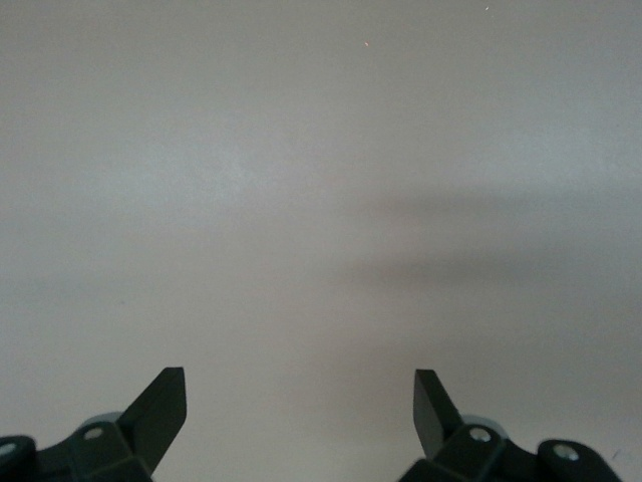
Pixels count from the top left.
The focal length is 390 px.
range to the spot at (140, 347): 570 millimeters
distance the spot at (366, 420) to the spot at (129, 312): 381 millimeters
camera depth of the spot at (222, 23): 498 millimeters
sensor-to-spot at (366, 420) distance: 575 millimeters
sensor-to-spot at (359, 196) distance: 521 millimeters
